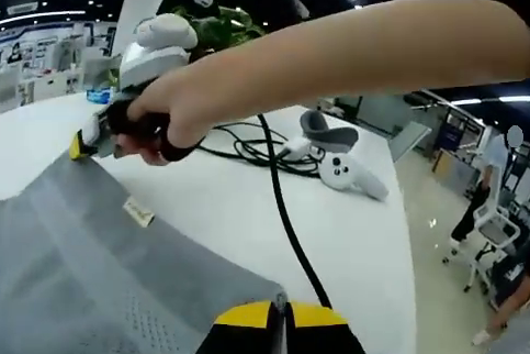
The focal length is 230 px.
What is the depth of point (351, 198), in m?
0.394
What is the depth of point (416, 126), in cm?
101.3
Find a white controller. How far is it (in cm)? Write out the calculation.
Pixel: (342, 173)
Endpoints: (320, 166), (381, 181)
Size in pixels = sqrt((381 - 320)**2 + (181 - 166)**2) = 63 px
Real size ~ 11.7 cm
Depth = focal length * real size / size in pixels = 230 * 11.7 / 63 = 42.7 cm
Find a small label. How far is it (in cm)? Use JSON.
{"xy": [139, 213], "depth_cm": 19.8}
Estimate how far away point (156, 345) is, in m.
0.103
